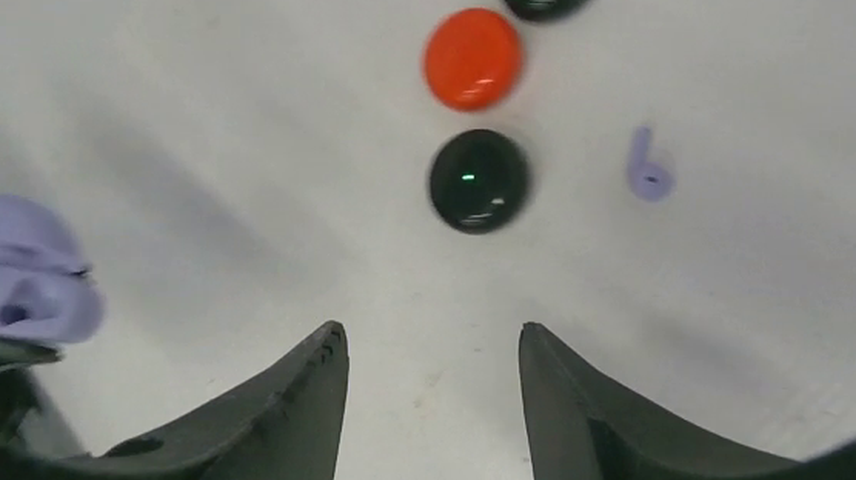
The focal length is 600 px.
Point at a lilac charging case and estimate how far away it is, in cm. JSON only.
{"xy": [17, 283], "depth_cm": 17.6}
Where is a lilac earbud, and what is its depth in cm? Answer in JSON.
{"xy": [650, 182], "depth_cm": 25.4}
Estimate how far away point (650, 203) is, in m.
0.258
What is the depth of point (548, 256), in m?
0.274
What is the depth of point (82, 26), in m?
0.436
